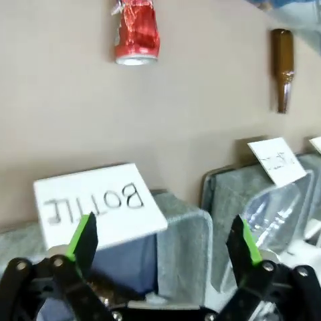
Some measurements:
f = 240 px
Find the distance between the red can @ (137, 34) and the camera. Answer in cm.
24.8 centimeters
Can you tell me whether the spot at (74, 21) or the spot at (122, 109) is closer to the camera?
the spot at (74, 21)
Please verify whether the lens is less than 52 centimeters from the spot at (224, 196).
yes
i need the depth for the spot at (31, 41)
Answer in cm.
22.1 centimeters
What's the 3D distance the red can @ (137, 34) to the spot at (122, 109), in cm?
9.9 centimeters
